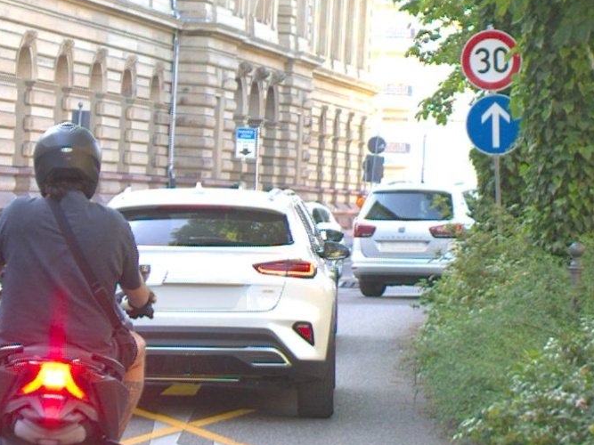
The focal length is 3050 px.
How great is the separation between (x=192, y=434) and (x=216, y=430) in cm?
38

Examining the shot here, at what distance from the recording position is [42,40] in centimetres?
6208

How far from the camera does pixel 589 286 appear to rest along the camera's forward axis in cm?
2010

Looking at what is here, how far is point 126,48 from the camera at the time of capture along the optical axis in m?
69.9

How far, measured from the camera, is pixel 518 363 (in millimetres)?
17325

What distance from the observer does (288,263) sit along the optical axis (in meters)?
19.1

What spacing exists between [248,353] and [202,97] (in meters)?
59.9

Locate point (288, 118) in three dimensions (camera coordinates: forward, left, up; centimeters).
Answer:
(7636, 20, 257)

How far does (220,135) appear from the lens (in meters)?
78.7

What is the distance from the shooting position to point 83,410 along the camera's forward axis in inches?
425

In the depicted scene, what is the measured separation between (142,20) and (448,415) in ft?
171

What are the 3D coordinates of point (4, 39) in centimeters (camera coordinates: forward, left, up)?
(5929, 570, 355)

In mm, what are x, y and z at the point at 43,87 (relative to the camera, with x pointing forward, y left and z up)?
(62221, 5183, 2734)

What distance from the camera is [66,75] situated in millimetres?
64125

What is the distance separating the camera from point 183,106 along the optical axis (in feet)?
254
